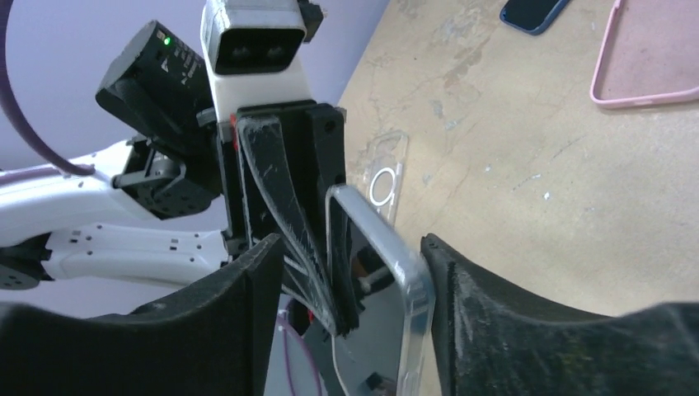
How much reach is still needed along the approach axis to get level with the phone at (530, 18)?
29.3 cm or so.
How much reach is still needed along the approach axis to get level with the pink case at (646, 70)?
16.0 cm or so.
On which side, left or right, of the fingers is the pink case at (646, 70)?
Easy: right.
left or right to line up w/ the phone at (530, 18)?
From what I can see, right.
